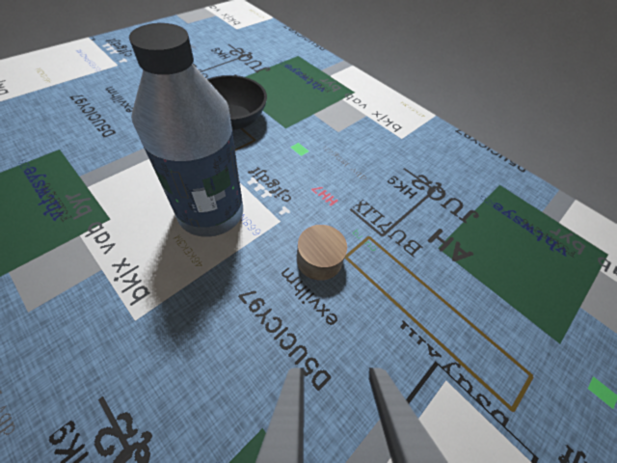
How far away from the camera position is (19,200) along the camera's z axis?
0.28m

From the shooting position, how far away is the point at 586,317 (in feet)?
0.85

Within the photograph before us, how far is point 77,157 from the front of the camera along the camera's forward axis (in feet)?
1.03

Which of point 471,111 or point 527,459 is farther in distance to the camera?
point 471,111

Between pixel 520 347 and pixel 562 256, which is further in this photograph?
pixel 562 256

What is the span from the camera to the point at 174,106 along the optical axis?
0.18 m

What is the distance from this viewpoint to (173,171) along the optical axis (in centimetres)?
20.7

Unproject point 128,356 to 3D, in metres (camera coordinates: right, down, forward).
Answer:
(-0.125, 0.087, 0.215)

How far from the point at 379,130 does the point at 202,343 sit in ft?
0.99

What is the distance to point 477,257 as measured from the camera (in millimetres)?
285

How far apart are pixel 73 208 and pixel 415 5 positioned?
2.83m

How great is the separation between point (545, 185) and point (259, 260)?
1.073ft

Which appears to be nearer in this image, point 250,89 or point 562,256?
point 562,256

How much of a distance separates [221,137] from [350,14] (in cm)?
242.2

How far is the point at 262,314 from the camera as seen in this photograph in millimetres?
239

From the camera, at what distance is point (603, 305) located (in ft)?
0.88

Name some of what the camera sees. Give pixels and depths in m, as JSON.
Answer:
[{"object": "bottle", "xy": [185, 132], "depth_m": 0.185}, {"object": "bowl", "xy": [241, 98], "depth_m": 0.374}, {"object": "cylinder", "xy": [321, 252], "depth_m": 0.246}]

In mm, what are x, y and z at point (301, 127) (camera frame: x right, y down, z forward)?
(-9, -124, 368)
